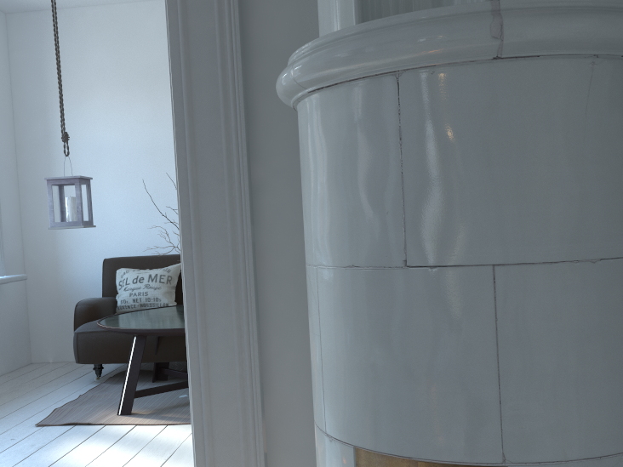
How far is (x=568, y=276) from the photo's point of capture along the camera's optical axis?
3.84 ft

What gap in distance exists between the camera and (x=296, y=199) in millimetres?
1839

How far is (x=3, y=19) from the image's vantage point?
237 inches

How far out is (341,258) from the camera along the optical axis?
1315 mm

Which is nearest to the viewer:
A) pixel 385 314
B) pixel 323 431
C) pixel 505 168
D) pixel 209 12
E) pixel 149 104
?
pixel 505 168

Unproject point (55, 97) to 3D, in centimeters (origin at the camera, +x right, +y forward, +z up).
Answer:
(-203, 602, 108)

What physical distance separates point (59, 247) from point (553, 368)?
17.8 feet

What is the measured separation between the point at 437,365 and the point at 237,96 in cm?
88

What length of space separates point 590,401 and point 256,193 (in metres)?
0.95

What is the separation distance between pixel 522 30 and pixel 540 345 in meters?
0.48

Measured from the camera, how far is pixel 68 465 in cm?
331

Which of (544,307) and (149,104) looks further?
(149,104)

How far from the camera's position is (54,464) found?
131 inches

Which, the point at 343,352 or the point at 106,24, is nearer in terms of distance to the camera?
the point at 343,352

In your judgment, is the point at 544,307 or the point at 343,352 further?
the point at 343,352

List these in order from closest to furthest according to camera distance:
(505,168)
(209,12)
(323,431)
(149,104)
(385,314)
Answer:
(505,168) < (385,314) < (323,431) < (209,12) < (149,104)

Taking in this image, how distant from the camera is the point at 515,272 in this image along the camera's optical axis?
3.83 ft

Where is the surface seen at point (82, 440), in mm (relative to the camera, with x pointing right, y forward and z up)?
(-1144, 3720, -1035)

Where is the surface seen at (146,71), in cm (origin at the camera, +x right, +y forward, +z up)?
(-129, 594, 126)

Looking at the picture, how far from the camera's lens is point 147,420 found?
4027mm

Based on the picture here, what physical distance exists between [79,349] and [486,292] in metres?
4.36

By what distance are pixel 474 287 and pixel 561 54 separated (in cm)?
38

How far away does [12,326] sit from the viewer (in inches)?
229
